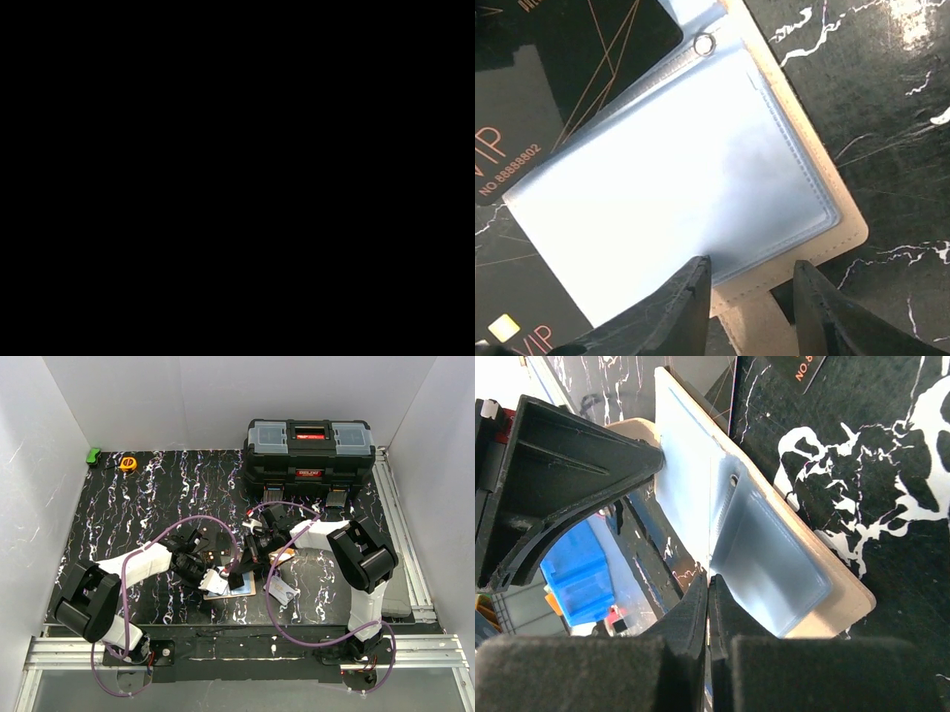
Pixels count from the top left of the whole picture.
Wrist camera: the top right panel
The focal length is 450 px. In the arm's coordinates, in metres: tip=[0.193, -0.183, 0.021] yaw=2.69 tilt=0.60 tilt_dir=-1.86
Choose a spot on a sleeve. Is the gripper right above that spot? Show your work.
Sleeve: at (668, 170)
Going straight down, the gripper lands at: (750, 266)
Offset right in the picture ≈ -0.026 m
Offset up in the picture ≈ 0.032 m
Picture right, in the arm's axes = (cos(yaw), sin(yaw)) = (cos(2.69), sin(2.69)) = (-0.900, 0.436)
Picture up, in the arm's axes = (-sin(yaw), cos(yaw)) = (-0.436, -0.900)
Move = offset right × picture right + offset up × picture up = -0.026 × (-0.900, 0.436) + 0.032 × (-0.436, -0.900) = (0.009, -0.040) m
Goal = tip + move = (0.193, -0.183) + (0.009, -0.040) = (0.202, -0.223) m
Distance to move = √(0.009² + (-0.040)²) = 0.041 m
Lined up (within 0.02 m)? 0.041 ≥ 0.02, so no
